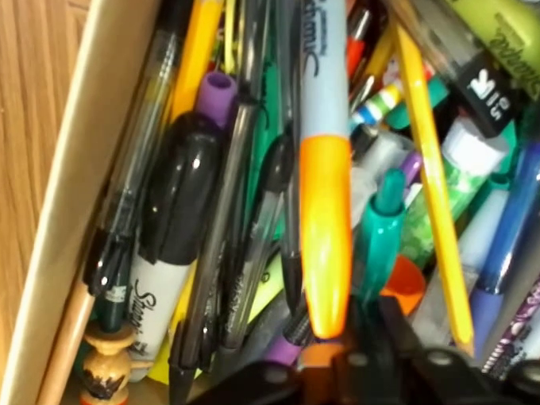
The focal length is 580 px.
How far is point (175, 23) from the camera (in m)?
0.162
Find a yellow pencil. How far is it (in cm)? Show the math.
Position in the image: (435, 183)
Edges: (403, 26), (467, 353)
Size in pixels = √((467 − 403)² + (353 − 26)²) = 333 px
True size ≈ 10.6 cm
Depth = focal length × true size / size in pixels = 580 × 10.6 / 333 = 18.5 cm
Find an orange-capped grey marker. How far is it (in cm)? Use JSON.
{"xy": [325, 230], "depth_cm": 14.5}
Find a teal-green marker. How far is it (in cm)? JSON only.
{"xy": [379, 242], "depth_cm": 15.9}
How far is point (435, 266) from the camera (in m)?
0.205
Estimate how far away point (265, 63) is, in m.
0.163
